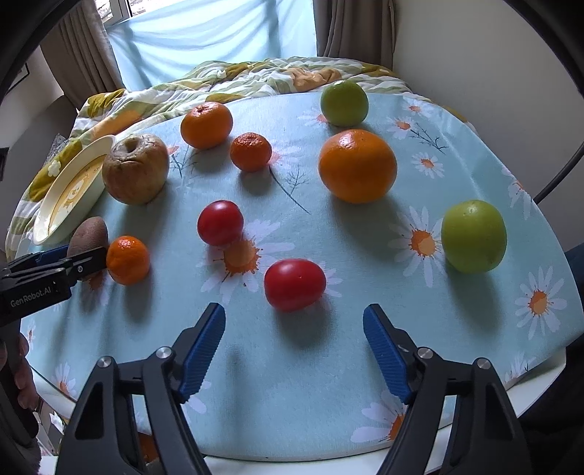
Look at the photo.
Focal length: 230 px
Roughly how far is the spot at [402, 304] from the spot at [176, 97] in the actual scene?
I get 1006 millimeters.

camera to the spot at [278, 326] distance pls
About 129 millimeters from the camera.

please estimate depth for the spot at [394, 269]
Close to 141 millimeters.

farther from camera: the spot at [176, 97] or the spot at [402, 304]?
The spot at [176, 97], it's more distant.

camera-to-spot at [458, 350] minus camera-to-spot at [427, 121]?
-123 millimeters, approximately.

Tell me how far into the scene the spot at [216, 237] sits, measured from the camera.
Around 143 millimeters.

